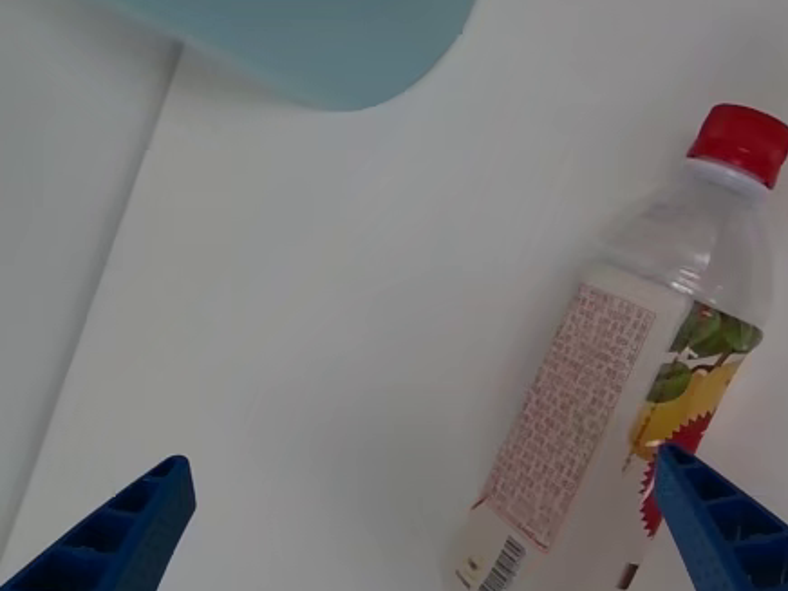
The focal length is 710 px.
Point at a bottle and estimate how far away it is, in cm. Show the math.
Position in the image: (617, 411)
Edge pixels: (548, 348), (707, 427)
Span in the image = sqrt((707 - 548)^2 + (427 - 348)^2) = 178 px
Physical span ≈ 5.8 cm
Depth = focal length * physical span / span in the image = 710 * 5.8 / 178 = 23.1 cm
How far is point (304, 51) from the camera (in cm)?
31.8
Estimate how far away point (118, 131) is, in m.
0.501
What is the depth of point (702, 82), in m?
0.290
